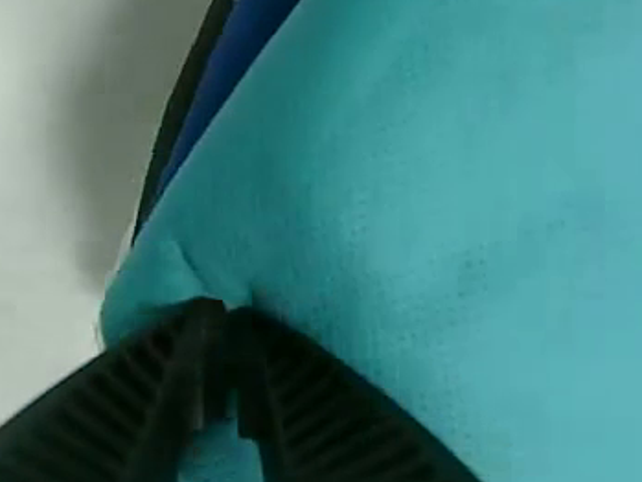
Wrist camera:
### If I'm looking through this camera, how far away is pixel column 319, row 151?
12 cm

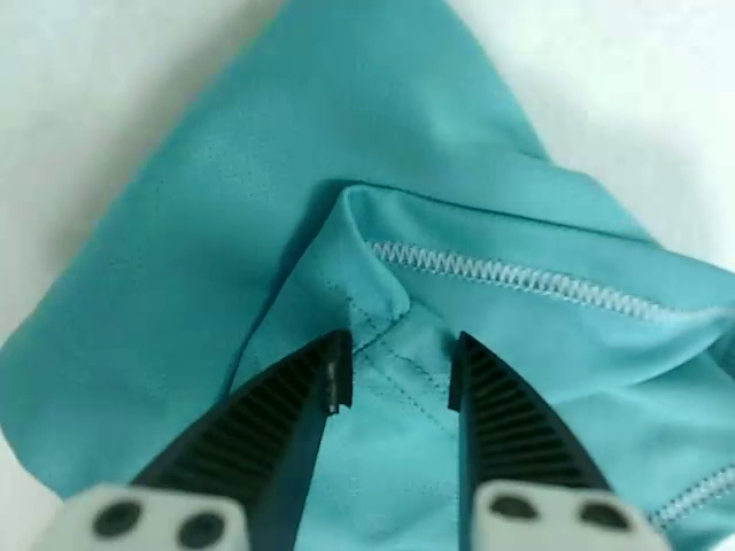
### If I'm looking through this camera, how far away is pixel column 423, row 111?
13 cm

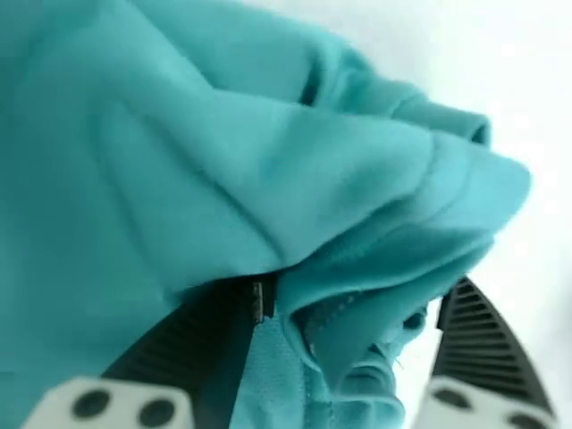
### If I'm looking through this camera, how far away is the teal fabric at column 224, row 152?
10 cm

